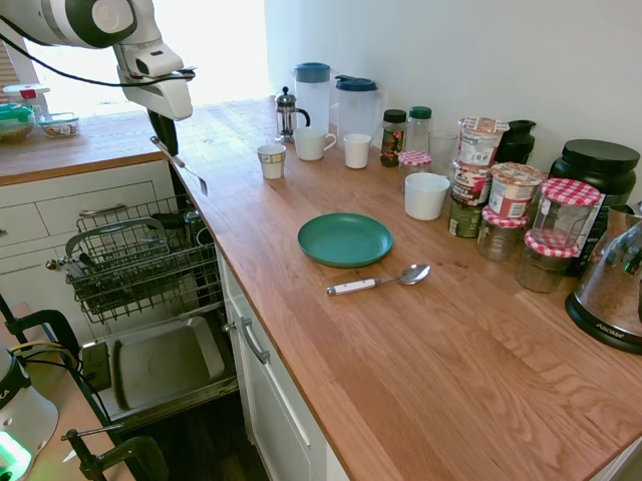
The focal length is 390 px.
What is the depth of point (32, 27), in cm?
59.0
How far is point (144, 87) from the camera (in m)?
0.728
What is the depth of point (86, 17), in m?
0.554
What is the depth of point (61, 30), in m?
0.569
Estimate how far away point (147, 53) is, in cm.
66.1
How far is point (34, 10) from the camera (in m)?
0.568
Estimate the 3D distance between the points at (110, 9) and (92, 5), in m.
0.028
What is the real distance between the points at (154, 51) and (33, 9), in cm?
16.8
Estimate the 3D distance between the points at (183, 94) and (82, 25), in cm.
17.0
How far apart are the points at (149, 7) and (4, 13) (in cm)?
20.3
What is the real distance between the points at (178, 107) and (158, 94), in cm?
4.5
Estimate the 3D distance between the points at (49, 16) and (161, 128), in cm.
25.7
